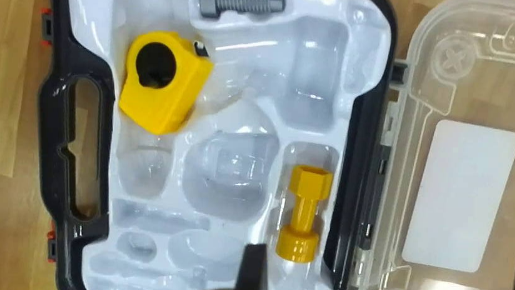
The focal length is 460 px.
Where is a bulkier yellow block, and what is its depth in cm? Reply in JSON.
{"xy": [167, 70], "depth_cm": 29.9}
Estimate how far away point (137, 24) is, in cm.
30.3
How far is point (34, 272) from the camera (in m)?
0.398
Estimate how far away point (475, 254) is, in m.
0.375
